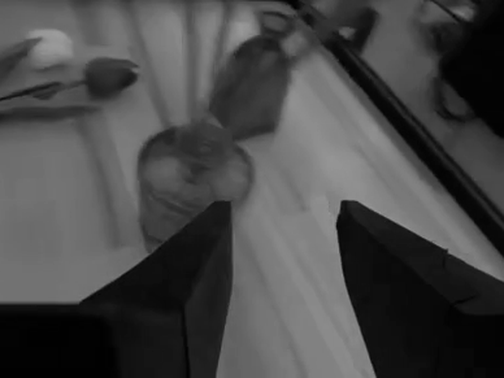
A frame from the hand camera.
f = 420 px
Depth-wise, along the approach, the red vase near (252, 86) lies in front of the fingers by 25.0 centimetres.
